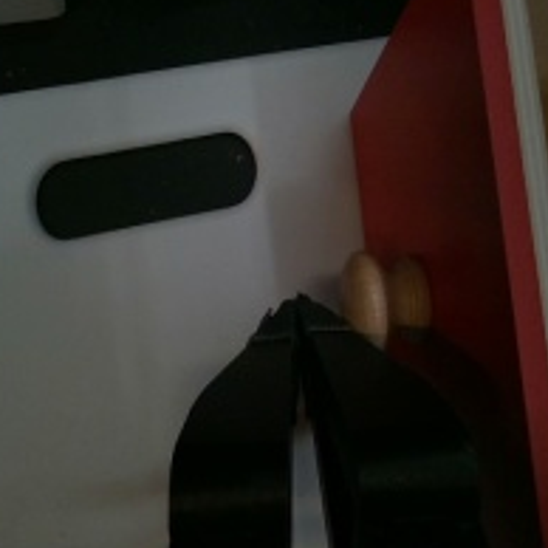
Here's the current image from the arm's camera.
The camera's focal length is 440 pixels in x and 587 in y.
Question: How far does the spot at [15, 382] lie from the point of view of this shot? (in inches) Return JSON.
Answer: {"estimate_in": 6.0}

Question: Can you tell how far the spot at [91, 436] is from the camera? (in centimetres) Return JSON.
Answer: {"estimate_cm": 15.3}

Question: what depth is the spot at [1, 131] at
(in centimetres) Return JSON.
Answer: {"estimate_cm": 15.6}

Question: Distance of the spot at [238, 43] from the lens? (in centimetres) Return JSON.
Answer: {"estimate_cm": 16.7}

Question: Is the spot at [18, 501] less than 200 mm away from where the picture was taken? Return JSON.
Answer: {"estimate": true}

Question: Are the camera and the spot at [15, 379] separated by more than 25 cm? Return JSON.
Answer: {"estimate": false}

